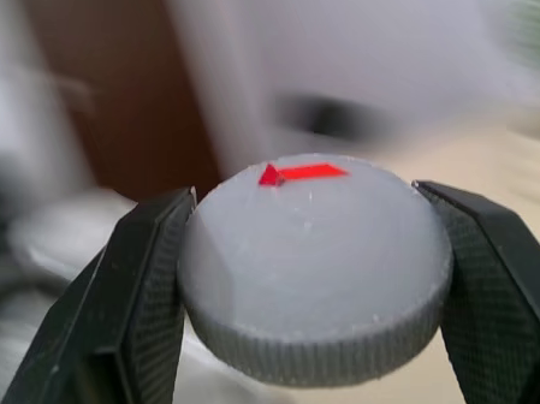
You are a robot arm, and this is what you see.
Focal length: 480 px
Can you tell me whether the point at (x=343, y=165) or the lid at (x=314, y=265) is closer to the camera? the lid at (x=314, y=265)
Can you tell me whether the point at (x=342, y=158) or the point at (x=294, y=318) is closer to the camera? the point at (x=294, y=318)
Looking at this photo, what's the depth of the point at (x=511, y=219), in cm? about 7.7 cm
